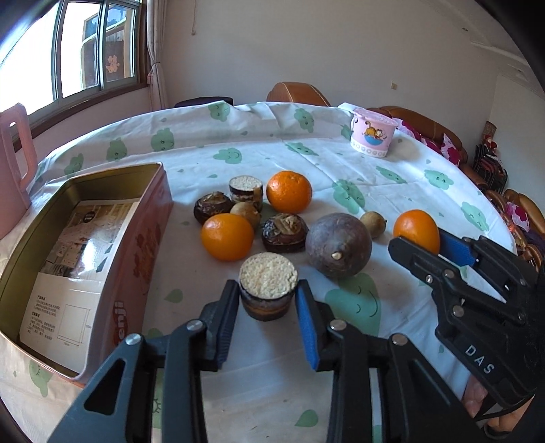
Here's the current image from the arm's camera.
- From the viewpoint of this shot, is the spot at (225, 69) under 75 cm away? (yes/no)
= No.
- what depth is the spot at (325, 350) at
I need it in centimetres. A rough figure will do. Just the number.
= 7
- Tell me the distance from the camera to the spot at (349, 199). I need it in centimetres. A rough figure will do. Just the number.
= 23
